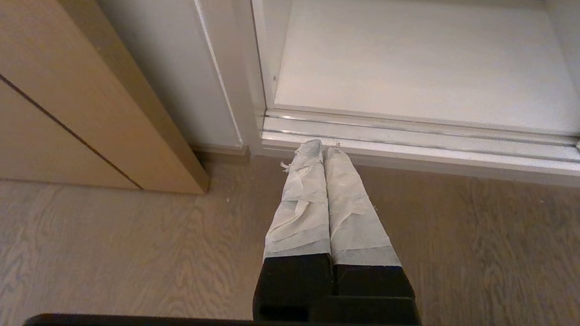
Quick one: depth of the wood-grain floor at pixel (129, 256)?
The wood-grain floor at pixel (129, 256) lies at roughly 71.0 cm from the camera.
Is the point at (196, 168) nearer than 50 cm to the camera or not?
Nope.
The point at (443, 237) and the point at (1, 98): which is further from the camera?
Comparing the point at (443, 237) with the point at (1, 98), the object at greater depth is the point at (443, 237).
